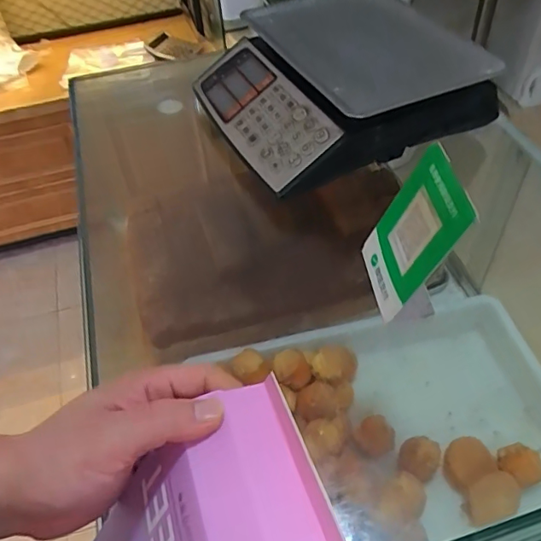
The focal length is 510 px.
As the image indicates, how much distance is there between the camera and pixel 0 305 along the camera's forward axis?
1975 millimetres

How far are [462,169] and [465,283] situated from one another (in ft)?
1.05

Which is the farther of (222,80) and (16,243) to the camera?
(16,243)

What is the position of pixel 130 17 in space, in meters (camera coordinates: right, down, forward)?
(-0.581, -1.053, 2.137)

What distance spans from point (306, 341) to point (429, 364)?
0.22m

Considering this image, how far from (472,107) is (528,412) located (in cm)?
47.9

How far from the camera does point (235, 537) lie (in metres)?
0.23

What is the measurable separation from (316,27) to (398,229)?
494 millimetres

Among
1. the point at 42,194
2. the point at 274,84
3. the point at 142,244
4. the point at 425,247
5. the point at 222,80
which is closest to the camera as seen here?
the point at 425,247

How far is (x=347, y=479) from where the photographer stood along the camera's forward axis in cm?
64.1

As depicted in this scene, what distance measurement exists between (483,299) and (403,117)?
40.1 cm

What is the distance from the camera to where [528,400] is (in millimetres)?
814

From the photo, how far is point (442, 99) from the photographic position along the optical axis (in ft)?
2.06

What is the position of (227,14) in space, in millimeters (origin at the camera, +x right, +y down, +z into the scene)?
(-156, -925, 1858)

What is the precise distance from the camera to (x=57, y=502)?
24.4 centimetres

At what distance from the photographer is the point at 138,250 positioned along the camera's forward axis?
1.02 meters

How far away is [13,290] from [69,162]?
56.5 centimetres

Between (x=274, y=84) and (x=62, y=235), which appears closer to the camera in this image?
(x=274, y=84)

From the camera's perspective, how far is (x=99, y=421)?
0.846 feet

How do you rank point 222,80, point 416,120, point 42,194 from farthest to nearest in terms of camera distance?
point 42,194
point 222,80
point 416,120

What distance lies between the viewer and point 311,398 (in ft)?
2.52

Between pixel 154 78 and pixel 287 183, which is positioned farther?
pixel 154 78

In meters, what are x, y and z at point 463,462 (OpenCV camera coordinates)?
(0.276, 0.273, 0.733)
